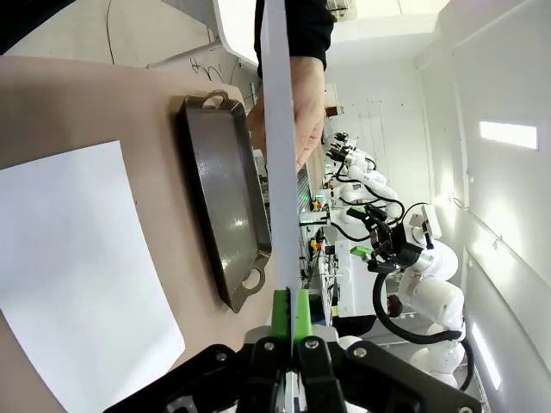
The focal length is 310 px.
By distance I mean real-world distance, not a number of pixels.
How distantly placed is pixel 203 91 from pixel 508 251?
3773mm

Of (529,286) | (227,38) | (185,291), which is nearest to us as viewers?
(185,291)

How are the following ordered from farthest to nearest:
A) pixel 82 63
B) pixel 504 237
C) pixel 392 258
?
pixel 504 237 > pixel 392 258 > pixel 82 63

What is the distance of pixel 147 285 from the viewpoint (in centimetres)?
36.0

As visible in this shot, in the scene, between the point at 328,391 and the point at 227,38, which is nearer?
the point at 328,391

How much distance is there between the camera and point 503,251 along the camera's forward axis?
3.033 m

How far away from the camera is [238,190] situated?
28.58 inches

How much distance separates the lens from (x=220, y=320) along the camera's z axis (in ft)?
1.814

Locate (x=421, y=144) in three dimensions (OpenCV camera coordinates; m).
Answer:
(2.483, -1.138, 4.841)

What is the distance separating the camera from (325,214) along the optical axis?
280.3 cm

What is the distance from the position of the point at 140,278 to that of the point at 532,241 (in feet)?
11.497

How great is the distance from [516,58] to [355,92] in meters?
2.964

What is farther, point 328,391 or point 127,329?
point 127,329

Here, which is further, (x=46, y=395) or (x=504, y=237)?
(x=504, y=237)

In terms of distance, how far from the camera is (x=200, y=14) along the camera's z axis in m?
2.508

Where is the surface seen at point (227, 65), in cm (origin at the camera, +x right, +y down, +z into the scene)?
(-52.0, -157.7, 311.8)

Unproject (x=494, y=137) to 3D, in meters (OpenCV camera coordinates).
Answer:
(2.552, -0.859, 2.937)

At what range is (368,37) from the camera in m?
4.053

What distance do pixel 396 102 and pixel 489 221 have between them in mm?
2533

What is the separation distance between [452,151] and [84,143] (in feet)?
16.065

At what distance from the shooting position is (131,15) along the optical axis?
1646 mm

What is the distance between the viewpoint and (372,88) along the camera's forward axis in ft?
15.782

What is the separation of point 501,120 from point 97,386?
152.33 inches
